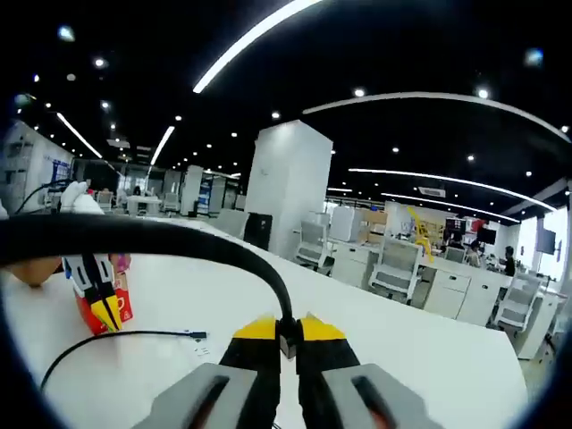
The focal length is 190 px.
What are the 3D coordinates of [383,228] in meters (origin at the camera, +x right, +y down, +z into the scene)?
(1.481, 0.030, 2.659)

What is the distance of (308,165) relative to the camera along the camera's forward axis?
299.9 centimetres

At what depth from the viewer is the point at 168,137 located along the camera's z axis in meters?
3.916

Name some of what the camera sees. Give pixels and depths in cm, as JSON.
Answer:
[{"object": "USB plug", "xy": [287, 338], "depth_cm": 10.7}]

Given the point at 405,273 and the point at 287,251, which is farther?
the point at 287,251

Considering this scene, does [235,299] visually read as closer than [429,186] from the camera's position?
Yes

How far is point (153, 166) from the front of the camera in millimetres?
4949

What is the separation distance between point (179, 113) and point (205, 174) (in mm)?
2443

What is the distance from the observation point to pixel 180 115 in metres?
2.974

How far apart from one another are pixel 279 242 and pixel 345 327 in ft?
8.131

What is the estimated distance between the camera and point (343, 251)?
2.113 m

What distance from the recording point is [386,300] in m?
0.570

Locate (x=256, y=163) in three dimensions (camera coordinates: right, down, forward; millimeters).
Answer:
(-599, -1184, 3357)

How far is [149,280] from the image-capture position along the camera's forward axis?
0.408 meters

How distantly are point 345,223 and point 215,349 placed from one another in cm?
207.5

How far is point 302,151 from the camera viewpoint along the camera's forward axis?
287.7 centimetres

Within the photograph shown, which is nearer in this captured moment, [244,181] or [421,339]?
[421,339]

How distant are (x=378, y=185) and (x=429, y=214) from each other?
2204 mm
